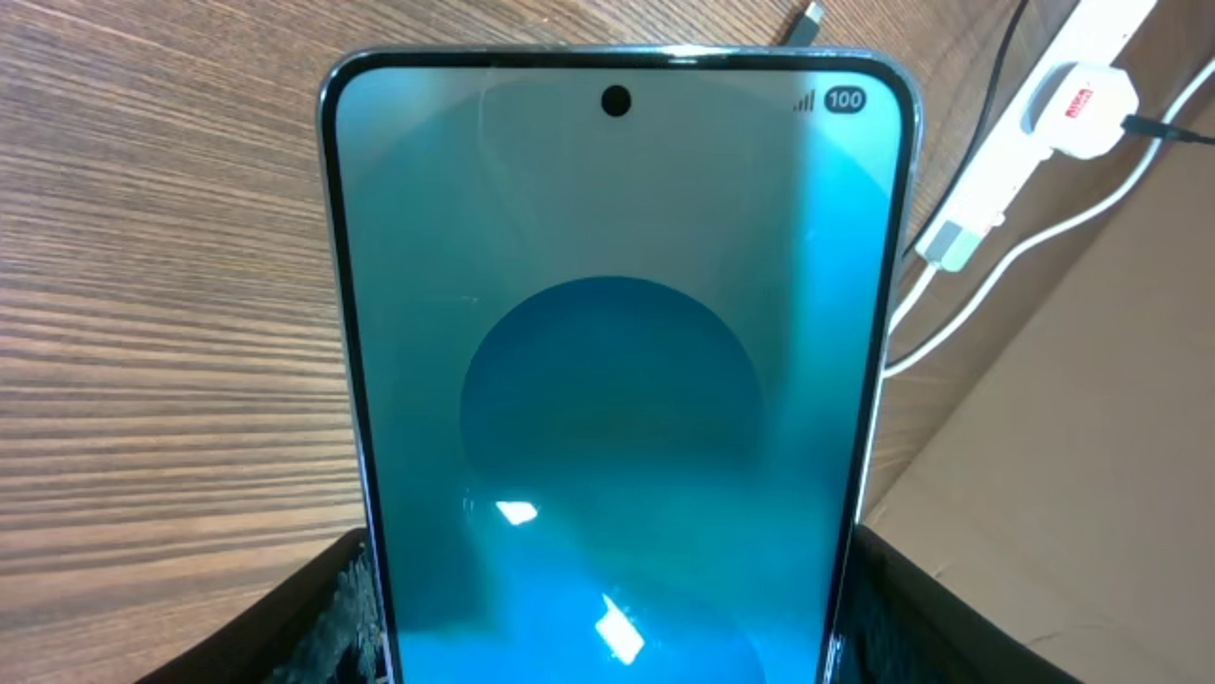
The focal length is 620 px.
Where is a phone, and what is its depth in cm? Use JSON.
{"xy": [617, 209], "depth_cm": 7.4}
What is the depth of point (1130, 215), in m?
0.691
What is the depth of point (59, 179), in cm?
15.8
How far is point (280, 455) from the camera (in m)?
0.247
